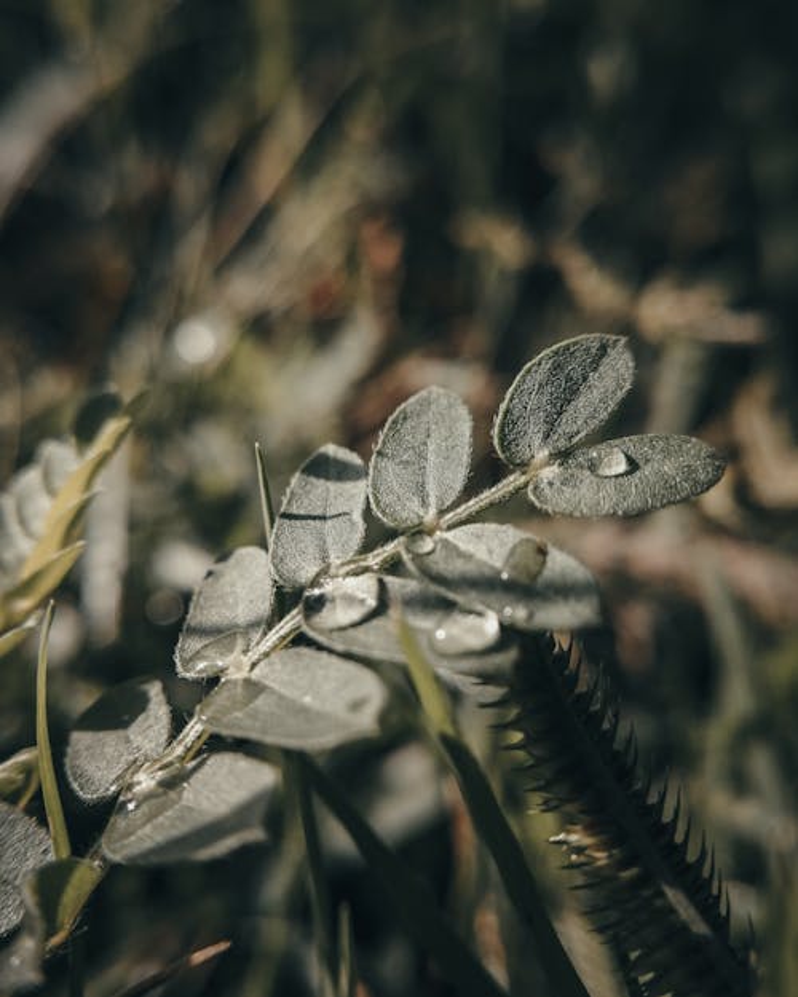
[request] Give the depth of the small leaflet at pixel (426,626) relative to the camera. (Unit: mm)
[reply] 79 mm
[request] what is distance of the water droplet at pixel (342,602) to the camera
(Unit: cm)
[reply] 8.2 cm
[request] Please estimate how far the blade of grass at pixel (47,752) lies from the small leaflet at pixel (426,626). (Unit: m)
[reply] 0.022 m
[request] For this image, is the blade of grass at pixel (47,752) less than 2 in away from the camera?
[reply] no
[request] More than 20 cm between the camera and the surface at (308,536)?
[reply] no
